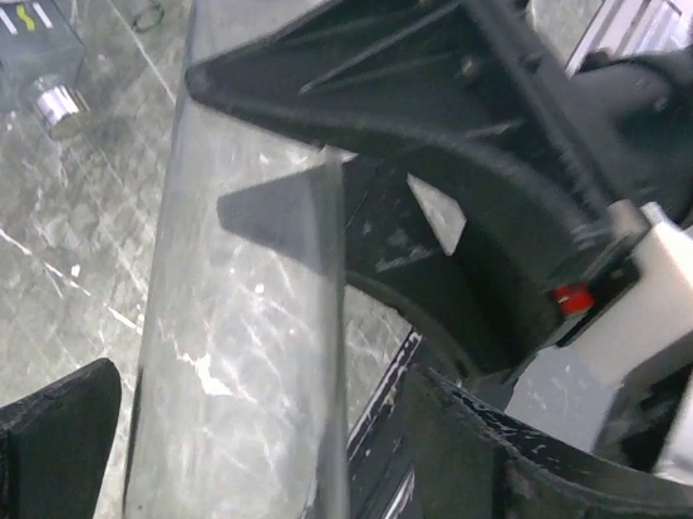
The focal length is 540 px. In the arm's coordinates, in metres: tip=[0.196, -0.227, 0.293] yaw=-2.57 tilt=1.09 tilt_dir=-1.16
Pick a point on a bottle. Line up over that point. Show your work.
Bottle: at (15, 43)
Where the gripper would land: (170, 388)
Gap right in the image ≈ -0.114 m
Gap up in the image ≈ 0.215 m
Image right, in the arm's axes = (cos(yaw), sin(yaw)) = (cos(-2.57), sin(-2.57)) = (-0.841, -0.541)
Image up, in the arm's axes = (-sin(yaw), cos(yaw)) = (0.541, -0.841)
Move = gap right * image right + gap up * image up = -0.114 * (-0.841, -0.541) + 0.215 * (0.541, -0.841) = (0.212, -0.119) m
Goal = tip + move = (0.196, -0.227) + (0.212, -0.119) = (0.408, -0.346) m
Distance to move = sqrt(0.212^2 + (-0.119)^2) = 0.243 m
Lined up before moving (within 0.02 m)? 0.243 >= 0.02, so no
